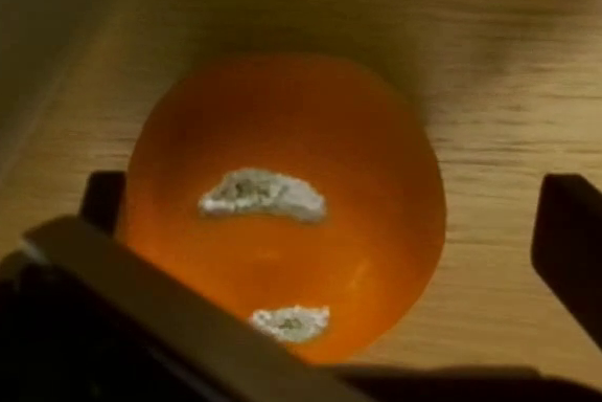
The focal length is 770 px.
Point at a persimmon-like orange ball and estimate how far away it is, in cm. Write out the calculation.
Pixel: (285, 214)
Endpoints: (158, 104), (431, 273)
Size in pixels = sqrt((431 - 158)^2 + (273 - 104)^2) = 321 px
Actual size: about 7.1 cm
Distance = focal length * actual size / size in pixels = 770 * 7.1 / 321 = 17.0 cm
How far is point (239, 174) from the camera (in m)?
0.16
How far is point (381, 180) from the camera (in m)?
0.16
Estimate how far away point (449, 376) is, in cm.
9.5
